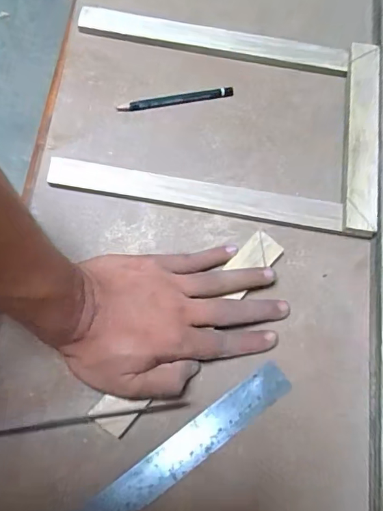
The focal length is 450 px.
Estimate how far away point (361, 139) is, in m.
0.414
